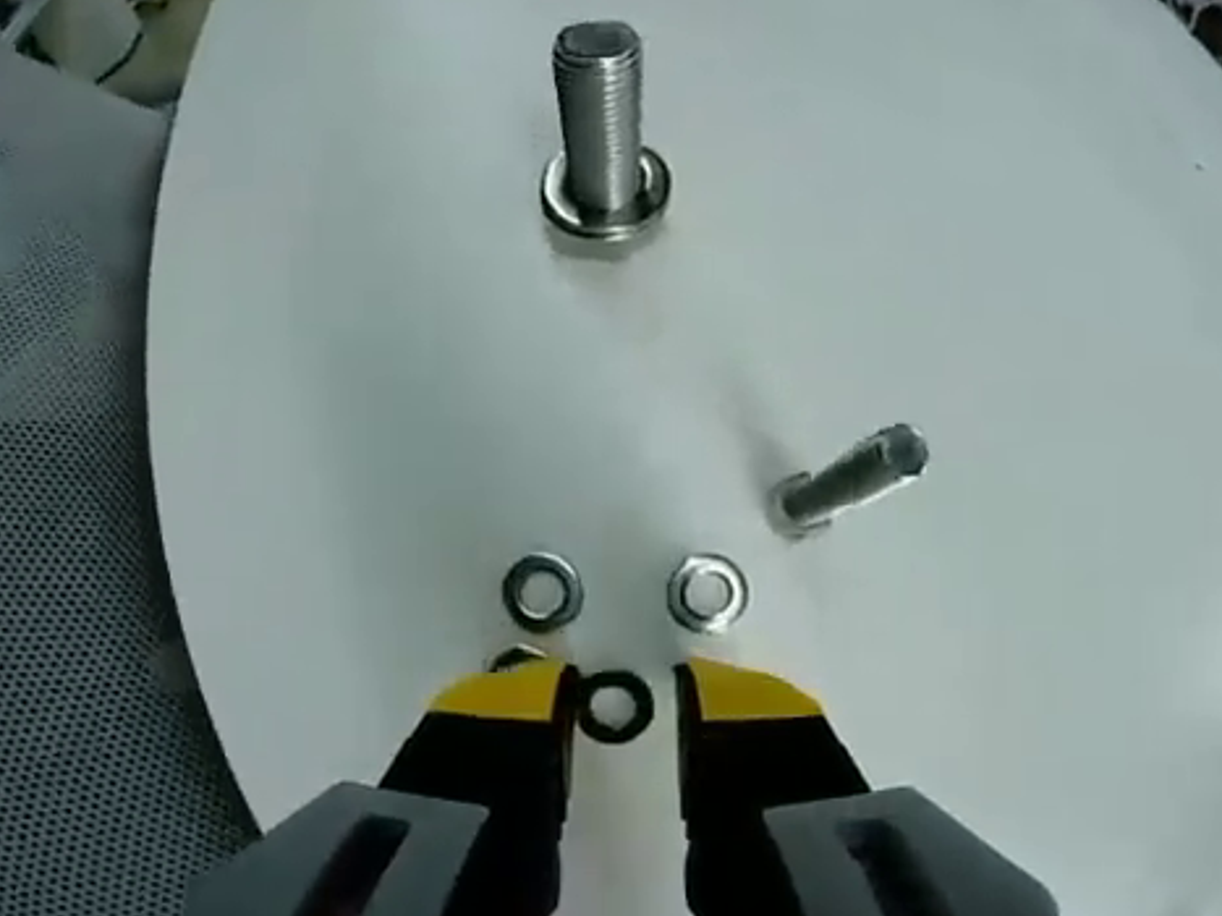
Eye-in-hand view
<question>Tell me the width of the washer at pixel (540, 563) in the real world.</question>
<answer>1.9 centimeters</answer>
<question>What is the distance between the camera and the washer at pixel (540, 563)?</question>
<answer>13.3 centimeters</answer>
